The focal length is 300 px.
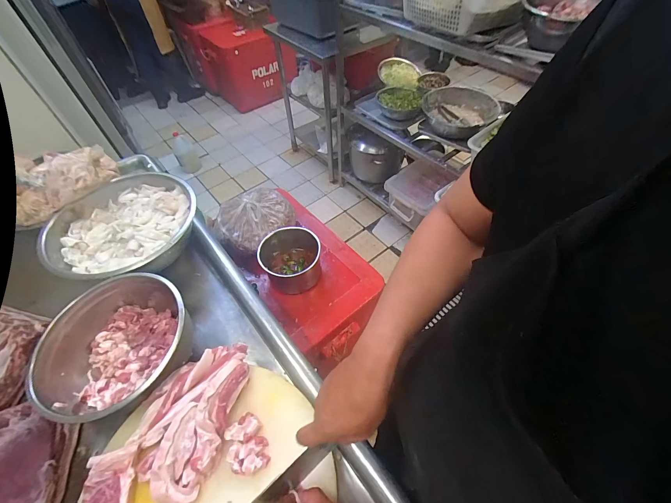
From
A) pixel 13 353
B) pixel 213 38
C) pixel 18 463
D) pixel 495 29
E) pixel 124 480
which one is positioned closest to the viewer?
pixel 124 480

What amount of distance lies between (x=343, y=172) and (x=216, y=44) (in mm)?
1448

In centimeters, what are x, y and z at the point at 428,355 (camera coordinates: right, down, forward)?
(10.4, 11.6, 33.3)

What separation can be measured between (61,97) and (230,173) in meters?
1.17

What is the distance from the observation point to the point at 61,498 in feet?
1.58

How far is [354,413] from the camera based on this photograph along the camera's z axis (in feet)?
1.15

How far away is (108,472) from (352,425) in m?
0.36

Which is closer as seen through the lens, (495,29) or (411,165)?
(495,29)

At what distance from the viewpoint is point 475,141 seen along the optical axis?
1.23 meters

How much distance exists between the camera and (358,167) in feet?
5.92

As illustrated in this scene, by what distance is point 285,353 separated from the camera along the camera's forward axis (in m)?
0.60

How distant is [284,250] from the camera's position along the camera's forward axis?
103.0 centimetres

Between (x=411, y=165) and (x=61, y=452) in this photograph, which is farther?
(x=411, y=165)

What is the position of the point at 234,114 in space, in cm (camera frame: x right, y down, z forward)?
(-87.2, -117.8, 257.6)

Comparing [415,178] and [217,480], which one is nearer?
[217,480]

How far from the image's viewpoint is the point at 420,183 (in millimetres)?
1598

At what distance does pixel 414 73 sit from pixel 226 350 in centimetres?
171.0

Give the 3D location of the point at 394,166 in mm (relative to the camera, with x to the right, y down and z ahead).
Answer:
(339, -488, 1714)

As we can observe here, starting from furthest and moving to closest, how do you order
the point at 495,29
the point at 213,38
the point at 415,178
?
the point at 213,38, the point at 415,178, the point at 495,29

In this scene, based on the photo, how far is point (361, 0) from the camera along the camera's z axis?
122.5 cm

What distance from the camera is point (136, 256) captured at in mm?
653

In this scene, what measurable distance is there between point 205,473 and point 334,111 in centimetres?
169.6

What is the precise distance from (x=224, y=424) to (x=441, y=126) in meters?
1.37
